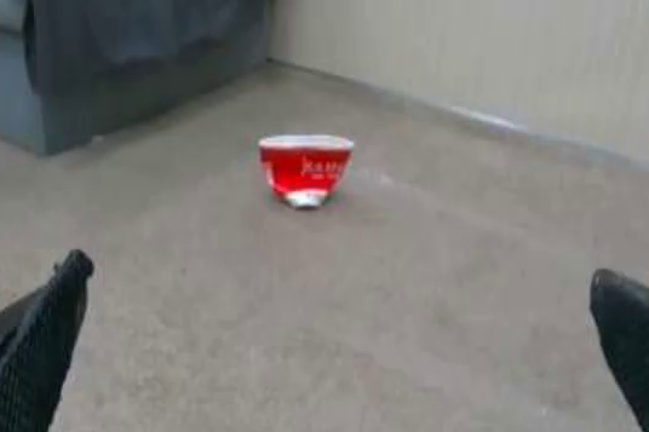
How far is the crushed red cup seen at [305, 166] from me, looking through this camera? Use centimeters.
Answer: ~97.3 cm.
Measure longest side of the crushed red cup seen at [305, 166]. Use centimeters.
Answer: ~13.1 cm.
